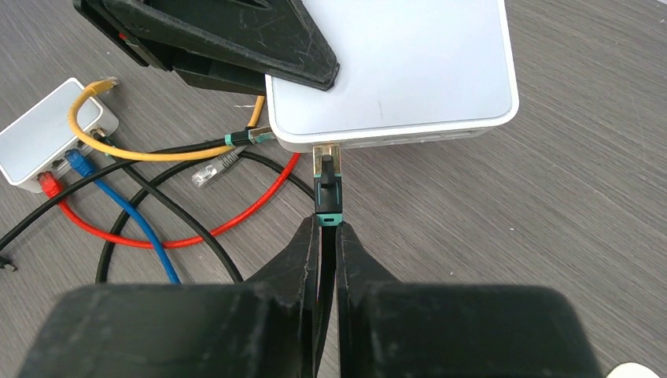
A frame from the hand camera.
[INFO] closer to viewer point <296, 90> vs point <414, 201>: point <296, 90>
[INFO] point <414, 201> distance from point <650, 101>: 215 millimetres
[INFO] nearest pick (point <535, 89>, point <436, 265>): point <436, 265>
